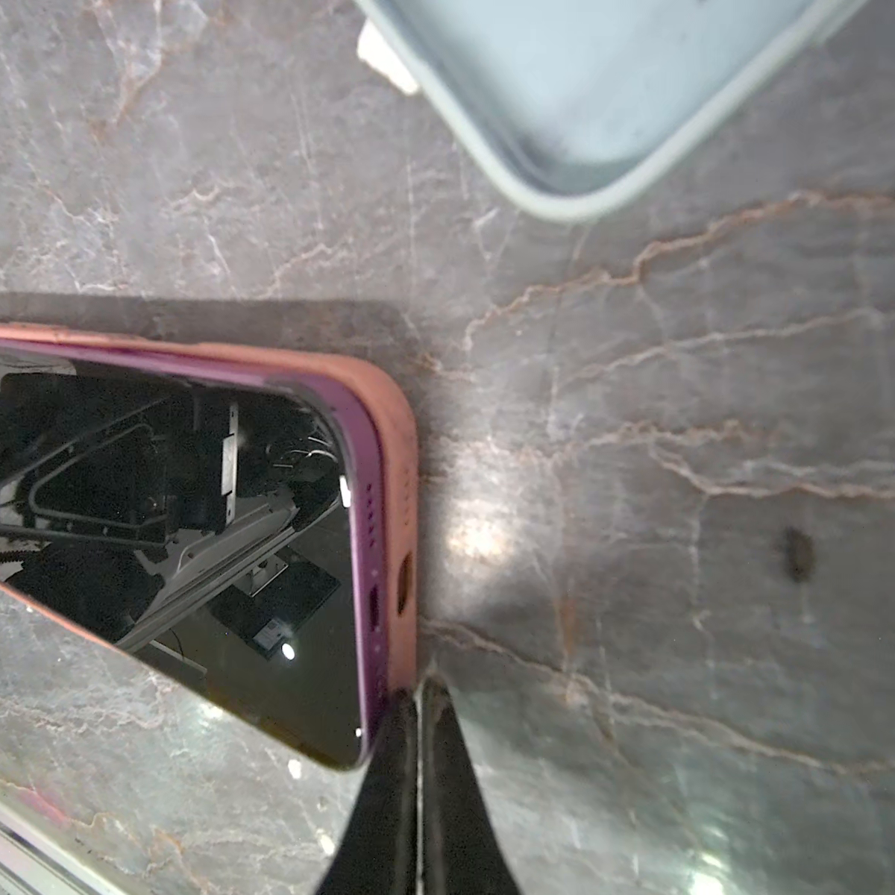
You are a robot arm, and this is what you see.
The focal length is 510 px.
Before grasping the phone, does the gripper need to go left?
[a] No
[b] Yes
b
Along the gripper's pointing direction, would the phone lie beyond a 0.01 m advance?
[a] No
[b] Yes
b
